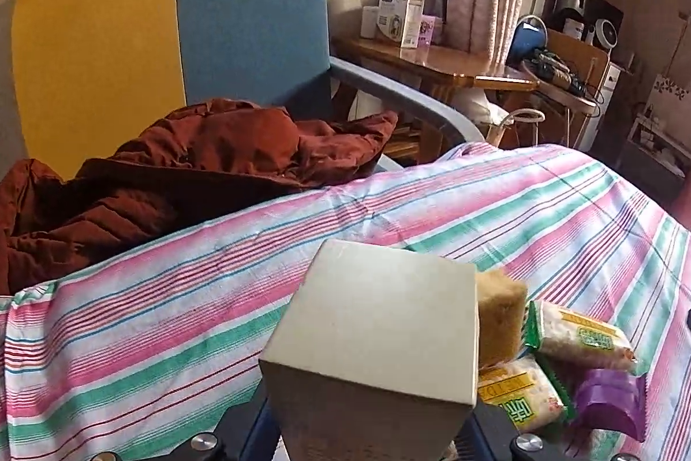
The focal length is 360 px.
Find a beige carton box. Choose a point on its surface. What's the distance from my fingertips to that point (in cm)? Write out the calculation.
Where the fingertips would meet: at (364, 371), depth ≈ 13.1 cm
Beige carton box: at (368, 361), depth ≈ 8.0 cm
Ahead = object depth - fingertip depth = 8.0 - 13.1 = -5.1 cm
Right of the fingertips ≈ 0.1 cm
Down from the fingertips ≈ -1.6 cm
Distance = √(ahead² + right² + down²) = √((-5.1)² + 0.1² + (-1.6)²) = 5.3 cm
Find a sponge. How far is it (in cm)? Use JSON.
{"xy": [503, 296], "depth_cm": 19.6}
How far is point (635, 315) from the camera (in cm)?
28.5
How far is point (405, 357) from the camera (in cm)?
8.1
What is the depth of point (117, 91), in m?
0.513
